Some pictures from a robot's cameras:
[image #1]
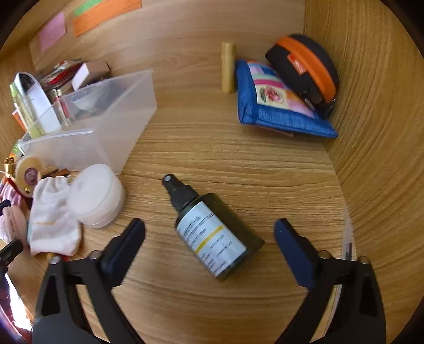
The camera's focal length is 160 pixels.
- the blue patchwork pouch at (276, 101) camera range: 15.2 centimeters
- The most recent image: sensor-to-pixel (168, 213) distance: 13.9 centimeters
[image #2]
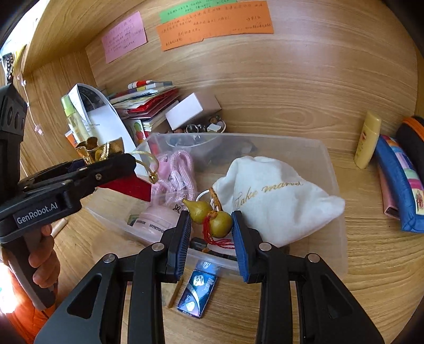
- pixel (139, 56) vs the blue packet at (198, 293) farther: pixel (139, 56)
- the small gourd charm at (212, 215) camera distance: 10.3 centimeters
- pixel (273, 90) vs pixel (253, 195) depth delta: 11.9 centimeters
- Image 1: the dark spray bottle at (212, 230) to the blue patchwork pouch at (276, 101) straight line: 14.5 centimeters
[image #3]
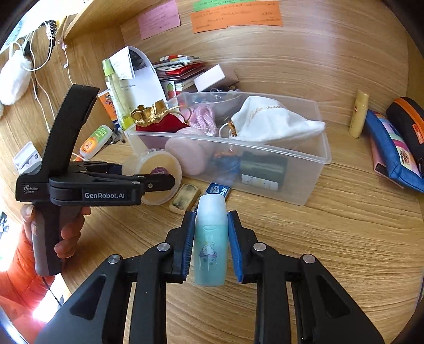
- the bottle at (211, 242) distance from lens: 9.8 centimeters
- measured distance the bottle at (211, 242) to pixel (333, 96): 35.5 centimeters
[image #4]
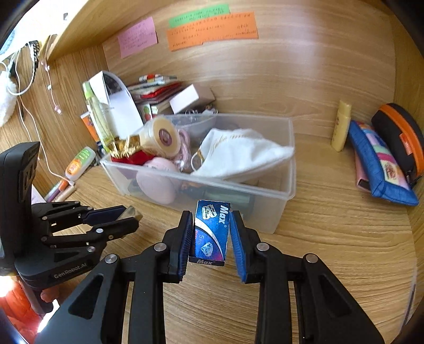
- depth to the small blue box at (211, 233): 11.1 centimeters
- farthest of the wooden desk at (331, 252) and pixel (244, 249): the wooden desk at (331, 252)
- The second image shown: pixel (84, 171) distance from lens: 8.8 centimeters
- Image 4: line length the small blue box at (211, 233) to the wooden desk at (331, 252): 13.8 centimeters
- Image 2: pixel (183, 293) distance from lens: 12.8 centimeters
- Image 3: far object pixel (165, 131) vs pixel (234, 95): pixel (234, 95)
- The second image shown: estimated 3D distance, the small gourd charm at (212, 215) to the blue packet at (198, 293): 9.1 centimeters
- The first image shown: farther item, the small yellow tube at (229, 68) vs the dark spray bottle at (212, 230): the small yellow tube
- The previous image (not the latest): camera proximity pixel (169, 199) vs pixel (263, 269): pixel (263, 269)
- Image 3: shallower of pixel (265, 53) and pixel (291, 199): pixel (291, 199)
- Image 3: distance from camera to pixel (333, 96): 23.7 centimeters
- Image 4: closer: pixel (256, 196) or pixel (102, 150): pixel (256, 196)
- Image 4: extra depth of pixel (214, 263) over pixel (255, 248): 2.5 centimeters
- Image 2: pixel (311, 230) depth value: 8.8 centimeters
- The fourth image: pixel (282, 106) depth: 28.8 centimeters
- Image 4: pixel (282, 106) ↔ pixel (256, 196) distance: 25.1 centimeters
